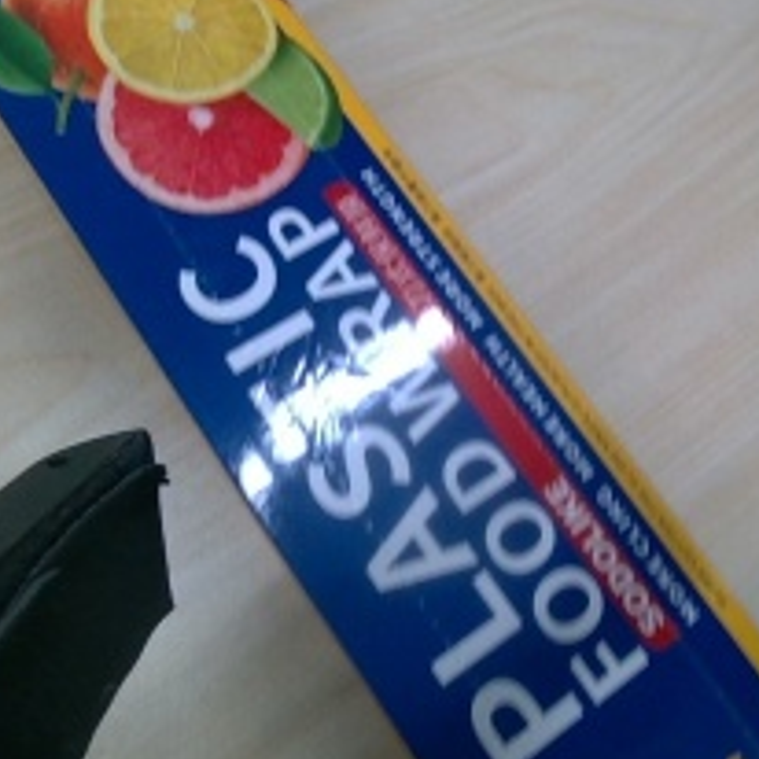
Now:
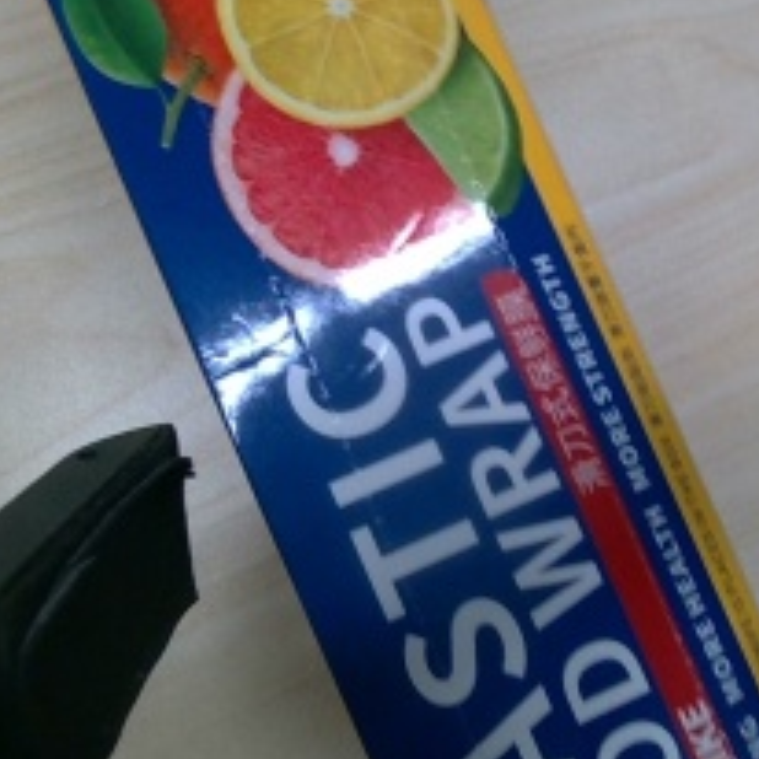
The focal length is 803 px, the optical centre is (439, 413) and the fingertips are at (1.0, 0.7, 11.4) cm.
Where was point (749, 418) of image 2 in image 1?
[596, 346]
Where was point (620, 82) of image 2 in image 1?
[435, 107]
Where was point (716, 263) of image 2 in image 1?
[544, 228]
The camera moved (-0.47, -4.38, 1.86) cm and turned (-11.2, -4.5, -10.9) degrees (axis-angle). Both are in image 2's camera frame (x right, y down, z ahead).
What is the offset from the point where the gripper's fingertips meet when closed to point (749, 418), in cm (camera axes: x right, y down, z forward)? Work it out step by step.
Same point in image 1: (596, 346)
Lens distortion: small
With the camera's turn undone = (596, 346) rotated by (11.2, 4.5, 10.9) degrees = (695, 221)
Parallax in y = 221 − 418 = -197 px
Pixels from centre = 221 − 413 = -192 px
Depth = (focal length × move down − pixels from centre × move ahead) ÷ parallax = (803 × (-4.38) − (-192) × 1.86) ÷ (-197) = (-3517.14 − (-357.12)) ÷ (-197) = -3160.02 ÷ (-197) = 16.0 cm
Right of the camera = (x − centre x) × depth ÷ focal length = (749 − 439) × 16.0 ÷ 803 = 6.2 cm
Down from the camera = (y − centre y) × depth ÷ focal length = (418 − 413) × 16.0 ÷ 803 = 0.1 cm
Offset = (right, down, depth) − fingertips = (6.2, 0.1, 16.0) − (1.0, 0.7, 11.4) = (5.2, -0.6, 4.6) cm
Between the fingers? no
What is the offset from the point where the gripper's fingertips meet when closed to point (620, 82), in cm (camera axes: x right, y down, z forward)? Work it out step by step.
Same point in image 1: (435, 107)
Lens distortion: small
With the camera's turn undone = (435, 107) rotated by (11.2, 4.5, 10.9) degrees = (581, -80)
Parallax in y = -80 − 82 = -162 px
Pixels from centre = -80 − 413 = -493 px
Depth = (focal length × move down − pixels from centre × move ahead) ÷ parallax = (803 × (-4.38) − (-493) × 1.86) ÷ (-162) = (-3517.14 − (-916.98)) ÷ (-162) = -2600.16 ÷ (-162) = 16.1 cm
Right of the camera = (x − centre x) × depth ÷ focal length = (620 − 439) × 16.1 ÷ 803 = 3.6 cm
Down from the camera = (y − centre y) × depth ÷ focal length = (82 − 413) × 16.1 ÷ 803 = -6.6 cm
Offset = (right, down, depth) − fingertips = (3.6, -6.6, 16.1) − (1.0, 0.7, 11.4) = (2.6, -7.3, 4.7) cm
Between the fingers? no
